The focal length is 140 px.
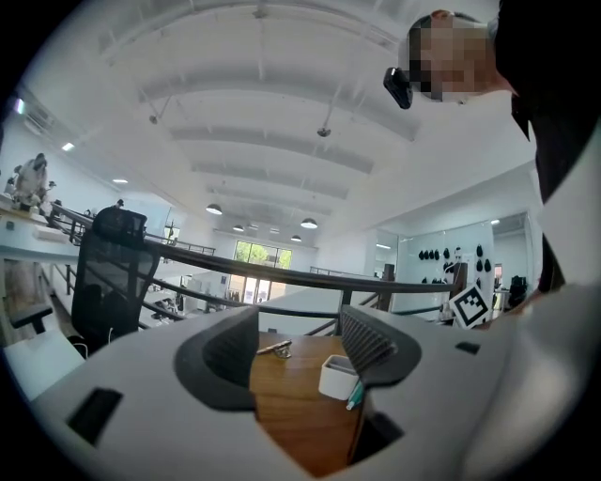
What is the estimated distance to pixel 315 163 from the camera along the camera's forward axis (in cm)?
363.2

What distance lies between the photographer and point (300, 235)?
247.48 inches

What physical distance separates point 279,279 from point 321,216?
5777 millimetres

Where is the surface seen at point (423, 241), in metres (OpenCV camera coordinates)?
(3.575, 0.113, 3.411)

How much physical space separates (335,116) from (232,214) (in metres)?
5.579

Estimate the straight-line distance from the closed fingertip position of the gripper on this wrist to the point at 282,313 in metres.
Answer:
0.744

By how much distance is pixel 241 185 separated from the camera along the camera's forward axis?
4.873 m

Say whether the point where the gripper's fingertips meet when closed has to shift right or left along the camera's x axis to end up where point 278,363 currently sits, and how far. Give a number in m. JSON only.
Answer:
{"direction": "left", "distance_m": 0.083}

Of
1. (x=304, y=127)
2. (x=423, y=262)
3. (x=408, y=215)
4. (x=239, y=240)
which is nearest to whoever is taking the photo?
(x=408, y=215)

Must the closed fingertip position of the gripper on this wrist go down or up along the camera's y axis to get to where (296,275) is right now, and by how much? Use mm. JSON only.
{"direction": "down", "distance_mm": 153}

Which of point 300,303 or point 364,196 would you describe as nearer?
point 300,303

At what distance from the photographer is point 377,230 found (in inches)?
149.28

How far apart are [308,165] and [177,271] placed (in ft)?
19.341

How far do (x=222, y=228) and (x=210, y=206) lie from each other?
6.959 ft

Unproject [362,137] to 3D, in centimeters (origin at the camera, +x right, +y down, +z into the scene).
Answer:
(131.5, -216.3, 251.8)

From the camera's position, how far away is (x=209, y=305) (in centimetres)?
582.3

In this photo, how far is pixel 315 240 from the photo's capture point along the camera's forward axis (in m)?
6.297

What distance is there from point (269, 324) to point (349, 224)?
3.551 meters

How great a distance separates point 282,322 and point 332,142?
384.1 cm

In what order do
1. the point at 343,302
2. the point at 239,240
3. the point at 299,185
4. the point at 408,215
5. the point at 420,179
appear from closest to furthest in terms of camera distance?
1. the point at 343,302
2. the point at 420,179
3. the point at 408,215
4. the point at 299,185
5. the point at 239,240

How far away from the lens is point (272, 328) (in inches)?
80.24

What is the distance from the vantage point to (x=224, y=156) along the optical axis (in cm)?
360.3

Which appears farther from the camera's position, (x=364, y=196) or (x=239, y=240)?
(x=239, y=240)

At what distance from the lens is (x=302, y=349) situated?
470 mm

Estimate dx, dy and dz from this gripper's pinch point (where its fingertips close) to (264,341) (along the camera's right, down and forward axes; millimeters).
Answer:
(-157, 361, 371)

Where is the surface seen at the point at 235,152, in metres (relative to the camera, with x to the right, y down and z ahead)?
(-1.891, -2.436, 3.444)

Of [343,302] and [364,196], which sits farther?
[364,196]
